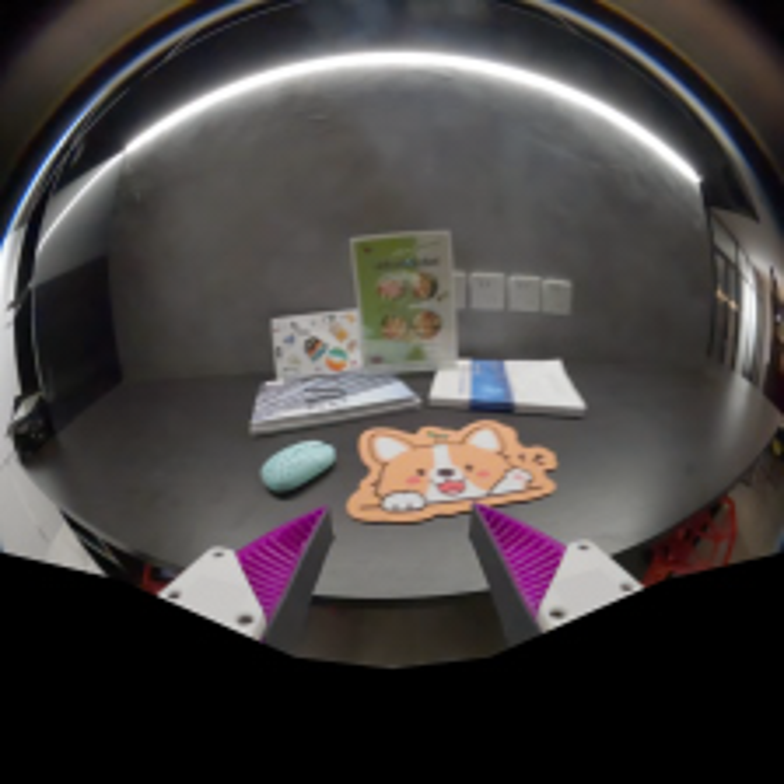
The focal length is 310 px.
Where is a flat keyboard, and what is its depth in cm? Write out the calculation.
Pixel: (330, 404)
Endpoints: (254, 409), (410, 389)
Size in pixels = √((410 - 254)² + (409 - 389)²) = 157 px
True size ≈ 30.4 cm
Depth = focal length × true size / size in pixels = 310 × 30.4 / 157 = 60.0 cm
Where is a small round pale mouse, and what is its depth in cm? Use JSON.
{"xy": [299, 463], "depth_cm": 35.8}
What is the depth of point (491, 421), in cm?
48.8
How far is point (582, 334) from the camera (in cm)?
73.7
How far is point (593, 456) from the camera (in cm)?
37.6
